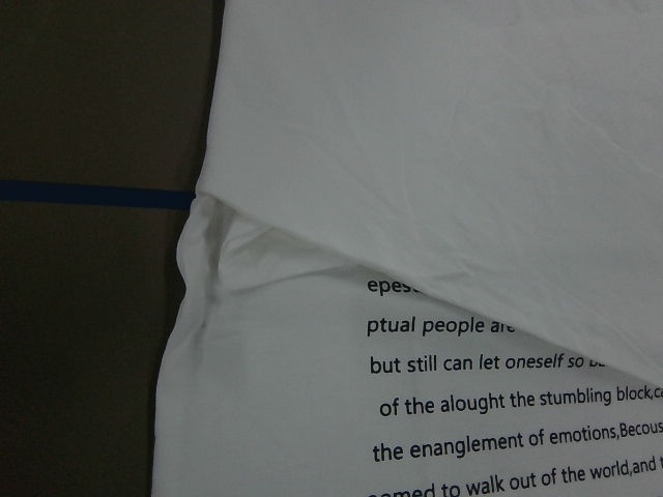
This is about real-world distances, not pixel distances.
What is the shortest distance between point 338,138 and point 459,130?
0.087 metres

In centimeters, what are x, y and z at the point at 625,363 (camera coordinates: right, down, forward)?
(18.9, 7.3, 31.1)

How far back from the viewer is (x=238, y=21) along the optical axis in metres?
0.281

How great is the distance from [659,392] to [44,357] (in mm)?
366

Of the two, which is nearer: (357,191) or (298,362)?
(298,362)

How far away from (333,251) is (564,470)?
0.188 meters

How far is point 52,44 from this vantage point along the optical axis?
24.5 centimetres

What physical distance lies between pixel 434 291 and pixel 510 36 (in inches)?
8.07

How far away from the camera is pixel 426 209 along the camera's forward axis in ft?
0.961

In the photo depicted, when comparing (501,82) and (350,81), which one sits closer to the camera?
(350,81)

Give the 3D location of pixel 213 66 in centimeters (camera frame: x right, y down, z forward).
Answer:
(-6.6, -10.4, 27.1)

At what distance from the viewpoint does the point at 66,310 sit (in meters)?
0.221

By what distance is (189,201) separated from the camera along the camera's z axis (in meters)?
0.249

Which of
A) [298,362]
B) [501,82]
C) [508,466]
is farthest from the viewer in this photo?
[501,82]

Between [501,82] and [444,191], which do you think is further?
[501,82]

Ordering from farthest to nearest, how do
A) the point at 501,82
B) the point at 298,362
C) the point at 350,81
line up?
the point at 501,82, the point at 350,81, the point at 298,362

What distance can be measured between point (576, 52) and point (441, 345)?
25.8cm

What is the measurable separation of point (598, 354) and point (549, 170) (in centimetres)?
12.6

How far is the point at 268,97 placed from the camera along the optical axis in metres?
0.275

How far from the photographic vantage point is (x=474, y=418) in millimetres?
273

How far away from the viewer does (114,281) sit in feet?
0.755

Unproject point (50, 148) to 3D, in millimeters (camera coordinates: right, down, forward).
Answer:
(-137, -50, 234)

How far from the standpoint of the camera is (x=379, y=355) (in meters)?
0.265
